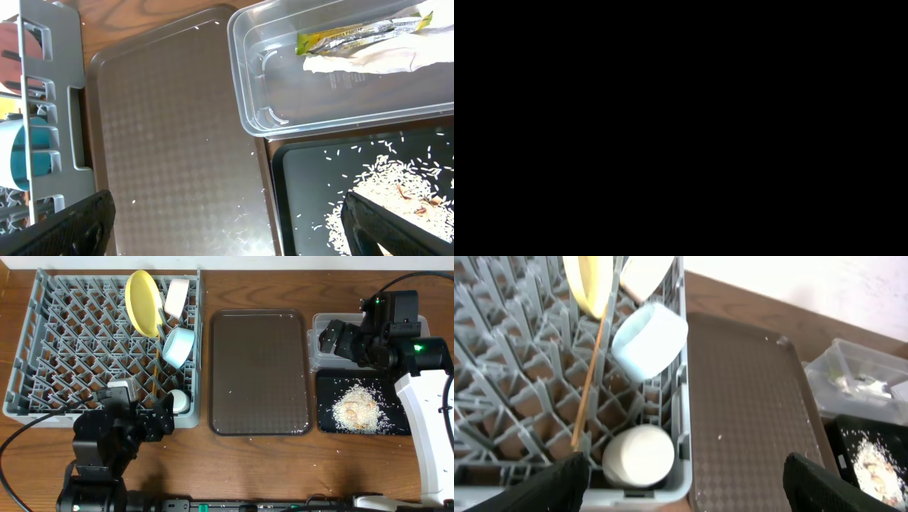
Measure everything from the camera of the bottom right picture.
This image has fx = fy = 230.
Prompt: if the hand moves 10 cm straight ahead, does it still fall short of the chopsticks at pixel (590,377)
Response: Yes

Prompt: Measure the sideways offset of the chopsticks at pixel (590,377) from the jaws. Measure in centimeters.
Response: 12.8 cm to the left to line up with the chopsticks at pixel (590,377).

